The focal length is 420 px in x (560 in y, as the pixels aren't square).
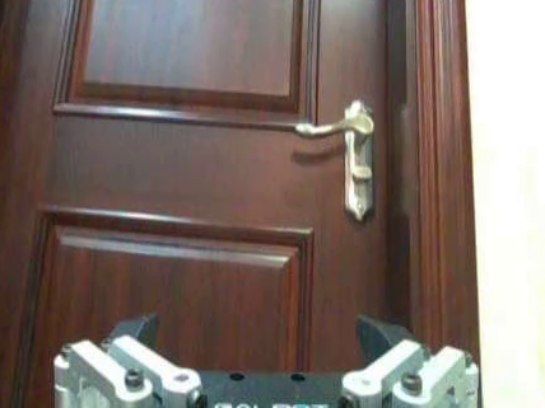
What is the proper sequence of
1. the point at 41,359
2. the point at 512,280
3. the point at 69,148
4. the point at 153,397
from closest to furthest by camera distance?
1. the point at 153,397
2. the point at 512,280
3. the point at 41,359
4. the point at 69,148

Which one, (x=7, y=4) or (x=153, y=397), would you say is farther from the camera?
(x=7, y=4)

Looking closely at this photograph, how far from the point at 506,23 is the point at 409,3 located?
13.7 centimetres

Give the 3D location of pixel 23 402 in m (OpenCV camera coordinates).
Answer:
(-0.381, 0.228, 0.605)

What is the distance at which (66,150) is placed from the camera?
0.670 metres

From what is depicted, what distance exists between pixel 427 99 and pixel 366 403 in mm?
518

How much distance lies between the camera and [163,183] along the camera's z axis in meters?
0.668

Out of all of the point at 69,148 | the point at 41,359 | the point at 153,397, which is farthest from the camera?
the point at 69,148

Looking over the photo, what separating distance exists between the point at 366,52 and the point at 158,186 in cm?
39.1

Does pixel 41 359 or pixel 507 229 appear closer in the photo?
pixel 507 229

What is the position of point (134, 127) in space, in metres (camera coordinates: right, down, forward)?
(-0.235, -0.098, 0.683)

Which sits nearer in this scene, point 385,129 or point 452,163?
point 452,163

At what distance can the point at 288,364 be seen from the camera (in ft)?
2.050

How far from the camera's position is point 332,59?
0.715 metres

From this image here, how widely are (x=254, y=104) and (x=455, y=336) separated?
1.289ft

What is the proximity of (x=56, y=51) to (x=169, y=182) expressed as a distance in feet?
0.920

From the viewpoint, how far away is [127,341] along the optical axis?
0.490 ft

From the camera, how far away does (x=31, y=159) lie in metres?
0.664

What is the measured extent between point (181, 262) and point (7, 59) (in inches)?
16.56

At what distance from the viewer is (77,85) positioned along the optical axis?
2.265 ft

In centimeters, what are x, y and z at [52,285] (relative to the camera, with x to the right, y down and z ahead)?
(-35.1, 9.7, 63.4)

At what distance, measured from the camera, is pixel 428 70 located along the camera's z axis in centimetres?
59.2

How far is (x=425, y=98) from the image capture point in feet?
1.923
